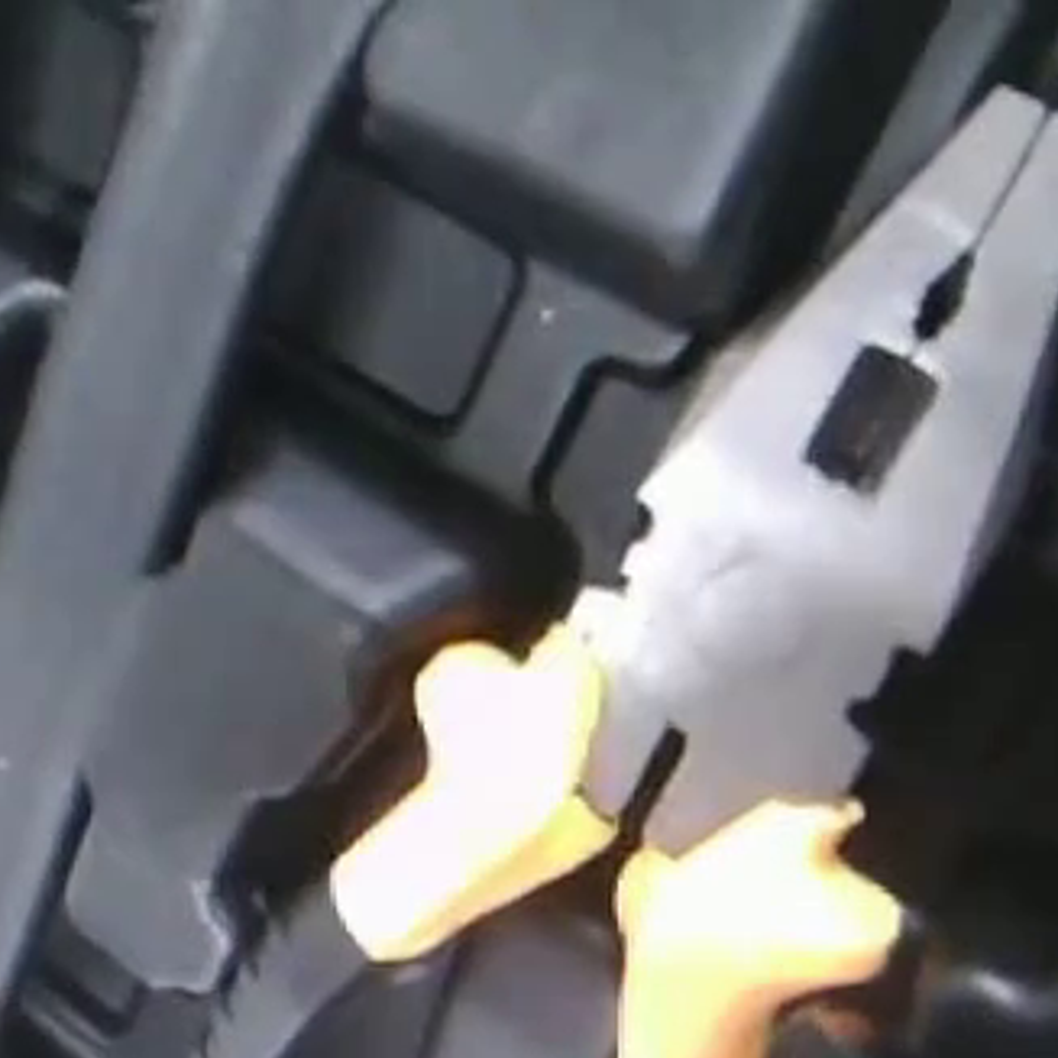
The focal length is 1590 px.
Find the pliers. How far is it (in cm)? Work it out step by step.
Pixel: (833, 483)
Edge pixels: (429, 667), (902, 921)
Size in the image = √((902 - 429)² + (921 - 667)²) = 537 px
Actual size ≈ 4.5 cm
Distance = focal length × actual size / size in the image = 1590 × 4.5 / 537 = 13.3 cm
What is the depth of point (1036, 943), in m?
0.117
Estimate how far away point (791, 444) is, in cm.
12.4
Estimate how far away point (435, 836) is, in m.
0.142
